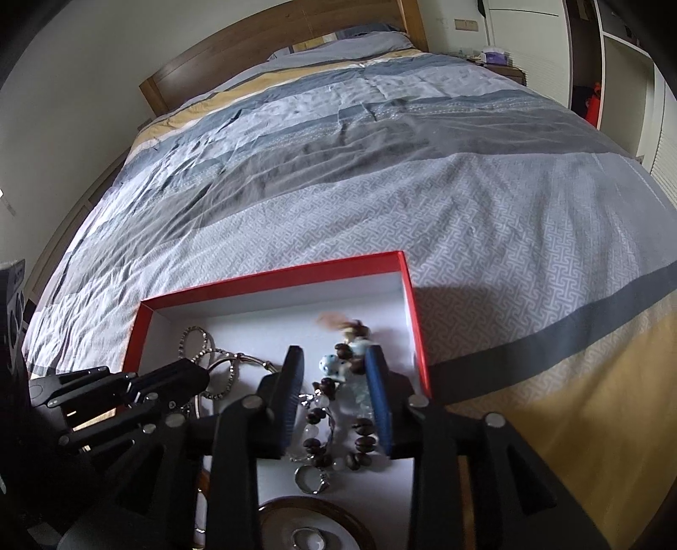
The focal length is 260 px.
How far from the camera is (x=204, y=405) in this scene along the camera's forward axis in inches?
5.91

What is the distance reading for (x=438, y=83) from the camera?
1.350 ft

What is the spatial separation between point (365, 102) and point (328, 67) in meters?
0.761

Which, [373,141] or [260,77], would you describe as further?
[260,77]

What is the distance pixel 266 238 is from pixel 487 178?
205 millimetres

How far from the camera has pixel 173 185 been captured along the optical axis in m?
0.423

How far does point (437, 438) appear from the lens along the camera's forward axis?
2.37 inches

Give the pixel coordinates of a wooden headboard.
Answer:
[254, 46]

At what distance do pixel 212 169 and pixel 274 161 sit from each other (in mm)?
165

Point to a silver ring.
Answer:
(313, 480)

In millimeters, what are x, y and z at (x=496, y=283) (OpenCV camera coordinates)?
(98, -1, 137)

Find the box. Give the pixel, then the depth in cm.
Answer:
[271, 279], 14.7 cm

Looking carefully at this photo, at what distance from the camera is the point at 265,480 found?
0.114 m

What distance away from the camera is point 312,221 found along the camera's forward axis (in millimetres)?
211

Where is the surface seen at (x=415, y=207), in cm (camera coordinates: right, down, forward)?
(6.2, -5.9, 18.8)

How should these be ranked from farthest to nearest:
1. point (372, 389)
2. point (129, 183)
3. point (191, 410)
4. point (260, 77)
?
point (260, 77) → point (129, 183) → point (191, 410) → point (372, 389)

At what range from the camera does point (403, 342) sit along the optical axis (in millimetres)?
135

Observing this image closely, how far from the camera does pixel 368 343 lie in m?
0.137

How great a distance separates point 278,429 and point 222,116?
1.025 meters

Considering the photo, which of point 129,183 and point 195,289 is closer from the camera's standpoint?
point 195,289
